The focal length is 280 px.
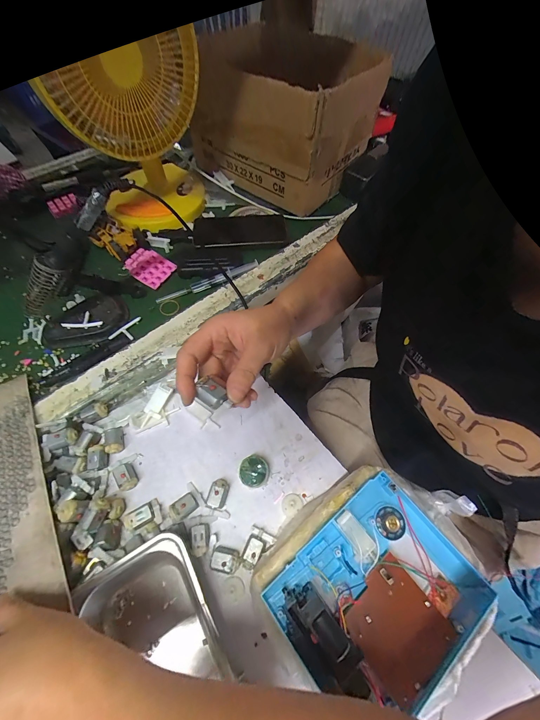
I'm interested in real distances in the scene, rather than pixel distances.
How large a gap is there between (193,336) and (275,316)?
0.260ft

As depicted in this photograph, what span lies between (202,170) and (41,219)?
351 millimetres

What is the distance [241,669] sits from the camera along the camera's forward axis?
25.2cm

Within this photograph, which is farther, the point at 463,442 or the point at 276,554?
the point at 276,554

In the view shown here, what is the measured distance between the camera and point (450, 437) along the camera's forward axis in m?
0.25

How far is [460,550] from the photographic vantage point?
0.863 ft

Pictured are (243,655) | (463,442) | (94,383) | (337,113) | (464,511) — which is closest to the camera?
(463,442)

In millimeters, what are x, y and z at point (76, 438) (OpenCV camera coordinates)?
(-230, 93, 330)

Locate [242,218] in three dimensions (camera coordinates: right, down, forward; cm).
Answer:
(-5.4, -27.4, 54.0)

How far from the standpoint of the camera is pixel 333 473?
0.33 meters

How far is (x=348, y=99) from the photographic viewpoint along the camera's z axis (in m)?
0.44

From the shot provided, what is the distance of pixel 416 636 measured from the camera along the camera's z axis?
23.5 centimetres

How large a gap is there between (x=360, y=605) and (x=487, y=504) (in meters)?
0.21

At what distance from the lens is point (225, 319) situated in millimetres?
256

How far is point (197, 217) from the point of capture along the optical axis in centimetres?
54.3

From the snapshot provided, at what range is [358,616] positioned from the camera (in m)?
0.24

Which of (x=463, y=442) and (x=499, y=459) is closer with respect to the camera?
(x=499, y=459)

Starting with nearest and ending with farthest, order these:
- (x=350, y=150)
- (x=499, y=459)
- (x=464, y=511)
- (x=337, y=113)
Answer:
(x=499, y=459) < (x=464, y=511) < (x=337, y=113) < (x=350, y=150)

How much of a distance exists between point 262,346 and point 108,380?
9.49 inches

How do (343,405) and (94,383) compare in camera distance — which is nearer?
(94,383)

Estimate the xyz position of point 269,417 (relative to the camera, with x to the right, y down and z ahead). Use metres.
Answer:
(0.000, 0.074, 0.359)

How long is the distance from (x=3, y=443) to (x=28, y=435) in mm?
26

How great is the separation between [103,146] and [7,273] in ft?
0.91
